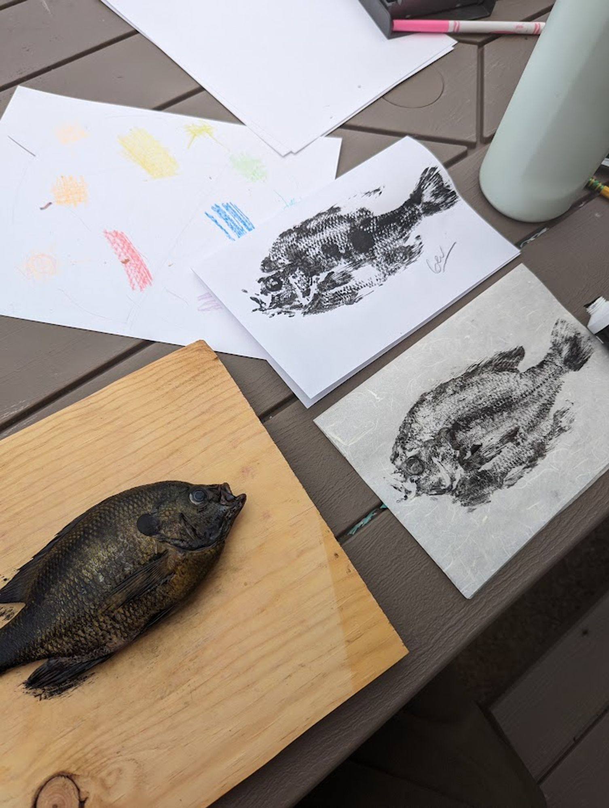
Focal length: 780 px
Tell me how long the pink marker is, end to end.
about 0.140 m
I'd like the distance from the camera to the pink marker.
about 0.734 m
